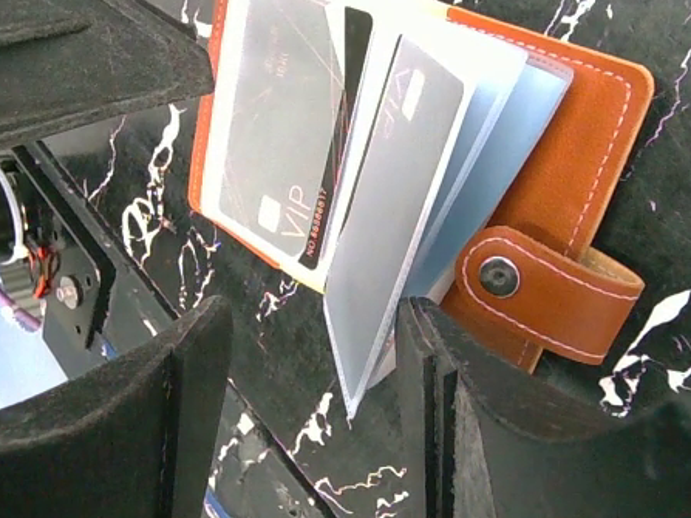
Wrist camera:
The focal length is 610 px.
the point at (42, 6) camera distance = 14.1 centimetres.
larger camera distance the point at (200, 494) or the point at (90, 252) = The point at (90, 252).
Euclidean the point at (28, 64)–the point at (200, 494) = 10.8 centimetres.
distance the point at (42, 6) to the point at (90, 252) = 20.7 centimetres.
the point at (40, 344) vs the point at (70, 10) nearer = The point at (70, 10).
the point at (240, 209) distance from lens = 22.7 centimetres.
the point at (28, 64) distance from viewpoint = 14.5 centimetres.
